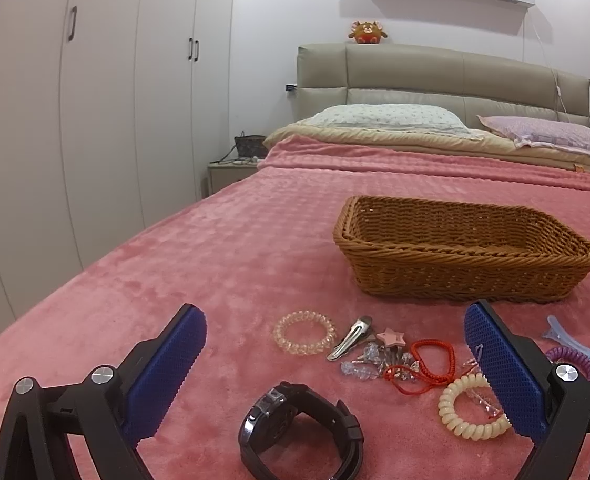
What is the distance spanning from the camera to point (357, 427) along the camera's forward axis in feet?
0.484

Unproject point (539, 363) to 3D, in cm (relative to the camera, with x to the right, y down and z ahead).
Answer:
(6.1, 3.4, 6.1)

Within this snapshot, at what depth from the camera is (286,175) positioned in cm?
93.1

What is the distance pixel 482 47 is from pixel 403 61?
609 millimetres

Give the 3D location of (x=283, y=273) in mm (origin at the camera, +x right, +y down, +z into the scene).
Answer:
(-13, 37, 361)

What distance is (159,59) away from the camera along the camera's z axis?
1.252m

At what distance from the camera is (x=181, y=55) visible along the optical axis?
1.408 meters

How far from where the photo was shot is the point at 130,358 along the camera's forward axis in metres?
0.078

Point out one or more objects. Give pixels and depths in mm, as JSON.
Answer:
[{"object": "pink blanket", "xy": [242, 268], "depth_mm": 373}, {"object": "empty wicker basket", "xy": [465, 283], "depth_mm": 273}, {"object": "black wristwatch", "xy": [302, 449], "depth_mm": 157}]

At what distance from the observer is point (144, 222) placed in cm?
135.9

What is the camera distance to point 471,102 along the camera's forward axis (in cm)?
148.1

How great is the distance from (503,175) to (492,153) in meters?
0.205

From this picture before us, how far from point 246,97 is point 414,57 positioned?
110.1 centimetres

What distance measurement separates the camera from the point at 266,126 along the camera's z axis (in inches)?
79.72

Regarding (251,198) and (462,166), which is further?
(462,166)

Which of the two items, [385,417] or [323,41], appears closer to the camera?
[385,417]

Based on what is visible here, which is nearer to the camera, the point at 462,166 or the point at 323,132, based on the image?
the point at 462,166

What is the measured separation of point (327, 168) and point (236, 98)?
4.270ft
